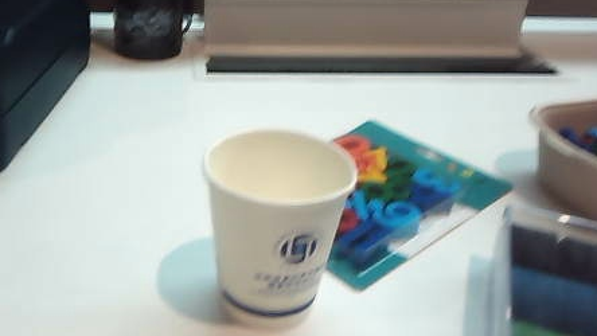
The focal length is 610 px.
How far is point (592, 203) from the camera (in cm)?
40.4
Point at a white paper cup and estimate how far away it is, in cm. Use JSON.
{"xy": [279, 226], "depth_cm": 27.6}
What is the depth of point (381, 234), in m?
0.374
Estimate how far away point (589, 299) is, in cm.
28.7
